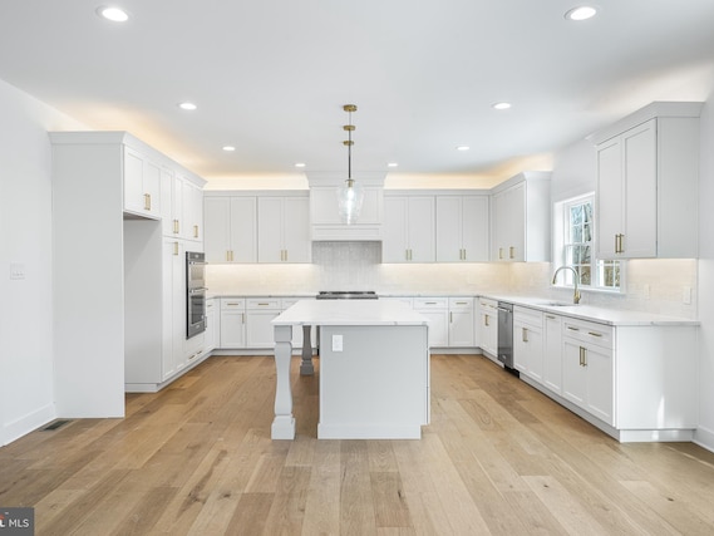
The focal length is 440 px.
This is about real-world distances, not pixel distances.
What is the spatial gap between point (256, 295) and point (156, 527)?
4.33m

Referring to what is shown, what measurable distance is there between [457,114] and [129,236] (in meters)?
3.48

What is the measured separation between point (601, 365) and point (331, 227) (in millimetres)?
4047

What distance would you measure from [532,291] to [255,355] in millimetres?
4006

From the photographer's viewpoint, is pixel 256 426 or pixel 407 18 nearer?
pixel 407 18

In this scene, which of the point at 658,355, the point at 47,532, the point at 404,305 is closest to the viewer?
the point at 47,532

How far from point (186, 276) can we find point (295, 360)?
6.30ft

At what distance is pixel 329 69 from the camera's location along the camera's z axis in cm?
310

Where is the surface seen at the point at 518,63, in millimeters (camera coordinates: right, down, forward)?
(1098, -1389, 3039)

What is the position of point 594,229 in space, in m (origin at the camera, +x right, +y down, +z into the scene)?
(2.32, -0.38, 4.39)

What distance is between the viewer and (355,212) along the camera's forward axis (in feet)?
13.3

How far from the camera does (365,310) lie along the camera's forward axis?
3.96 meters

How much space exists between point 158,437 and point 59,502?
99 cm

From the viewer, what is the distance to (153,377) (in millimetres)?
4586

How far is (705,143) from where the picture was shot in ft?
10.7

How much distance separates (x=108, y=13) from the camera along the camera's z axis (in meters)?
2.39

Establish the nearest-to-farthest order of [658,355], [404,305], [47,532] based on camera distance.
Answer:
[47,532] → [658,355] → [404,305]

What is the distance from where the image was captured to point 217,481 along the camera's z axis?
2.67m

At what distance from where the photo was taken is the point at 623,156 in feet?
11.8

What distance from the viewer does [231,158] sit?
18.6 ft

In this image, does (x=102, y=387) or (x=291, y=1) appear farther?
(x=102, y=387)

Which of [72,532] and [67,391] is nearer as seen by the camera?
[72,532]

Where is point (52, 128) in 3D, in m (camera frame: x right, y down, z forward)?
(-2.64, -1.20, 3.79)
